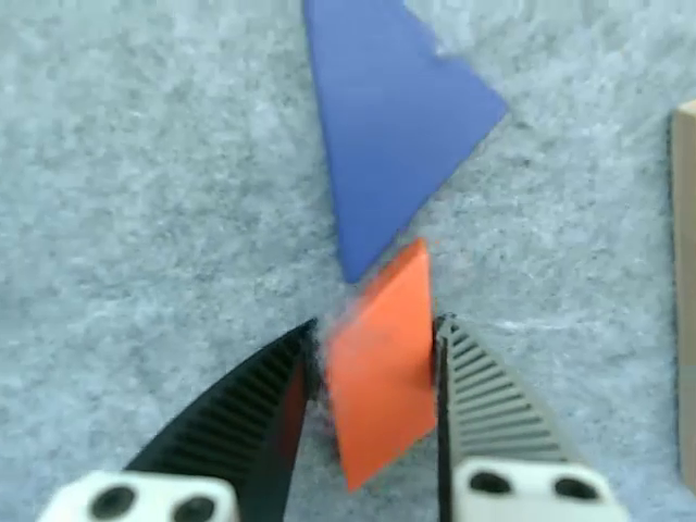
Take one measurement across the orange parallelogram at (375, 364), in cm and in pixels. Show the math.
Physical size ≈ 2.6 cm
Opposite edges: (327, 367), (429, 362)
Size in the image = √((429 - 327)² + (367 - 362)²) = 102 px
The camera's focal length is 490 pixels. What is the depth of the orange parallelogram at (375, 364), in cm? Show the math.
Distance from the camera = focal length · physical size / size in the image = 490 · 2.6 / 102 = 12.5 cm
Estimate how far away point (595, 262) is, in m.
0.126
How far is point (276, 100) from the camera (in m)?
0.109
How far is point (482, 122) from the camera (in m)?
0.107
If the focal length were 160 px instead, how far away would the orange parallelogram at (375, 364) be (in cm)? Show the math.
Distance from the camera = focal length · physical size / size in the image = 160 · 2.6 / 102 = 4.1 cm
